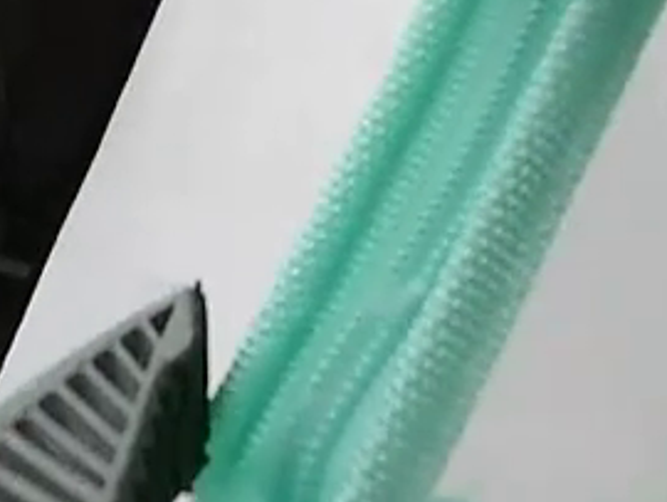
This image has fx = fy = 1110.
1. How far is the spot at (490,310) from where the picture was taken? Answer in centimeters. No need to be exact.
12 centimeters.
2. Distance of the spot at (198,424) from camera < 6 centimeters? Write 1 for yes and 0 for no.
0
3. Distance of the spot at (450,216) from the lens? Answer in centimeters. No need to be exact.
12 centimeters.
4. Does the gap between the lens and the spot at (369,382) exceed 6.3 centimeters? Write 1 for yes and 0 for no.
1
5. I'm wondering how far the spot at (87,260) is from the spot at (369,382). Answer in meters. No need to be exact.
0.39 meters.
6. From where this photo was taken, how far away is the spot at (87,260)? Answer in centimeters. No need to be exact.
50 centimeters.
